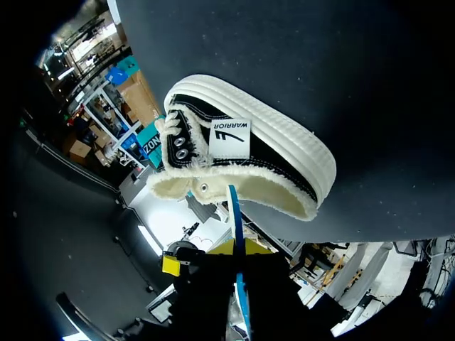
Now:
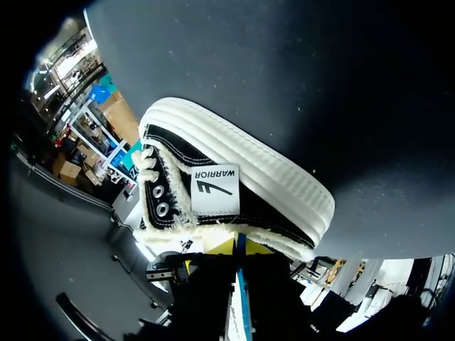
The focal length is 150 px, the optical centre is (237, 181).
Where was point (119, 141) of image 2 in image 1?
[132, 124]
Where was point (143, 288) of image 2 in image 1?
[141, 272]
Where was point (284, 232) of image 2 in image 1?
[287, 176]
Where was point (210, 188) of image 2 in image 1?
[226, 136]
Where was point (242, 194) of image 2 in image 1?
[252, 142]
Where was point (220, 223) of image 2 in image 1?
[231, 164]
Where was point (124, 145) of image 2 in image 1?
[136, 128]
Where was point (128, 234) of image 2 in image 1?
[131, 217]
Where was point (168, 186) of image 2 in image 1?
[189, 137]
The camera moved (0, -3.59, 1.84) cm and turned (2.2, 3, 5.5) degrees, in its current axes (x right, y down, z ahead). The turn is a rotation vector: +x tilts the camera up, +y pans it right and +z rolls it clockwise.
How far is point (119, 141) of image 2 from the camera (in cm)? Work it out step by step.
Same point in image 1: (132, 124)
Lens distortion: too large to triangulate
Depth ~ 200.3 cm
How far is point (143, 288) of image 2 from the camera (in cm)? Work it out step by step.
Same point in image 1: (141, 272)
Lens distortion: too large to triangulate
Depth ~ 226.9 cm
